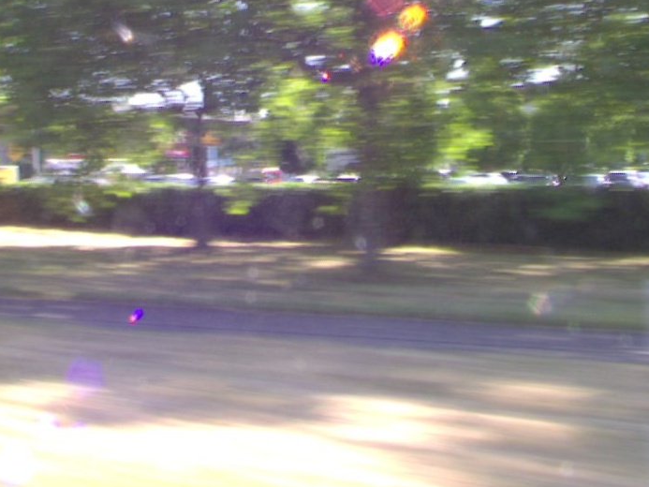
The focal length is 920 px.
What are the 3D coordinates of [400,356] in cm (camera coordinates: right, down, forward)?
(64, 94, 828)

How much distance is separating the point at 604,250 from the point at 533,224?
1955mm

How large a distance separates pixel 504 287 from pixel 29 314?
8235mm

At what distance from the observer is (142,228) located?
35.0m

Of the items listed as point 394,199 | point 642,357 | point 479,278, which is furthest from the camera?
point 394,199

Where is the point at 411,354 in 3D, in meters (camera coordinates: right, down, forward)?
(0.76, 0.95, 8.49)

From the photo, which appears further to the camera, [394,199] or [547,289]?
[394,199]

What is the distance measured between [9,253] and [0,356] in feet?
57.0

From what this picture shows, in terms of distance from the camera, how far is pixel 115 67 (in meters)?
12.7

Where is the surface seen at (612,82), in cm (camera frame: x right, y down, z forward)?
(411, -224, 1369)

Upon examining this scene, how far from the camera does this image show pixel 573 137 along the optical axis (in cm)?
1338

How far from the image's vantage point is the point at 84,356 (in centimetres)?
806

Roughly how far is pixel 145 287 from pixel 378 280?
419cm

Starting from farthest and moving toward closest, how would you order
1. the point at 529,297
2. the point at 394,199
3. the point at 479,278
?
1. the point at 394,199
2. the point at 479,278
3. the point at 529,297

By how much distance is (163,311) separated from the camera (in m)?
12.1

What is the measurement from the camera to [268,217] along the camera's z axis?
3064 cm

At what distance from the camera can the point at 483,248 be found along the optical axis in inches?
984

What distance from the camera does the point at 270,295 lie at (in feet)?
46.3

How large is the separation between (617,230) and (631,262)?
2235 mm

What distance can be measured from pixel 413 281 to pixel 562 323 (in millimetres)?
5619

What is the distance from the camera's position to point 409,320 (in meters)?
11.4

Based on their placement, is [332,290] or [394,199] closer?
[332,290]

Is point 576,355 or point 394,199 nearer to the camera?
point 576,355
